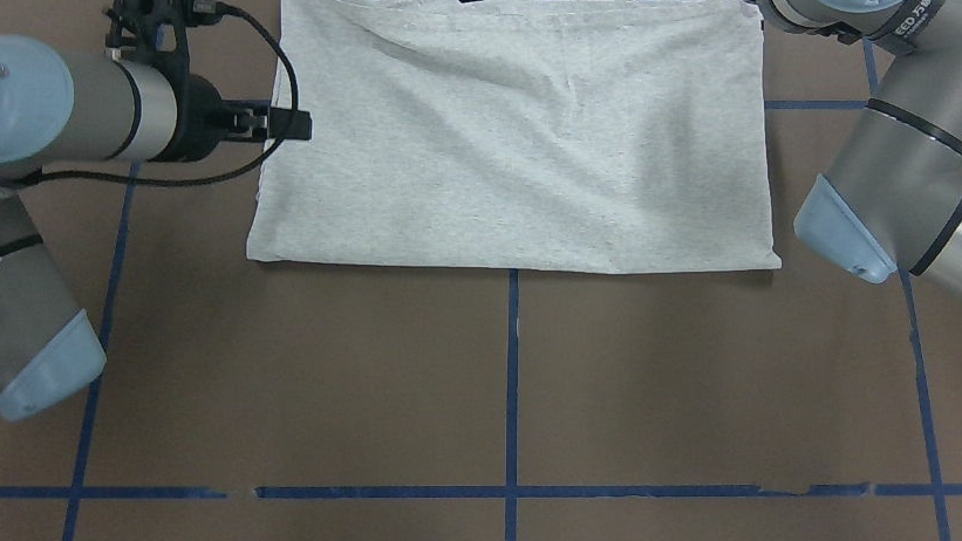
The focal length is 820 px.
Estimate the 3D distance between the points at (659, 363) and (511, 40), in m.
0.383
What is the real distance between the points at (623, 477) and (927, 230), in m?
0.372
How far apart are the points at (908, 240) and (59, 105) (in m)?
0.553
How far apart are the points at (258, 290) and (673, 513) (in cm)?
45.6
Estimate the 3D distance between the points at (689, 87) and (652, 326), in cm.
26.7
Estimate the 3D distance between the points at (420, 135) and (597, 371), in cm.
31.2
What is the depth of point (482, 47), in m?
0.894
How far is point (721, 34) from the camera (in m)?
0.914
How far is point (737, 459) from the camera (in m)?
0.770
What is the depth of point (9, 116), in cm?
48.6
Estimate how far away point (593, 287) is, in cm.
82.8
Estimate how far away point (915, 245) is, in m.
0.544
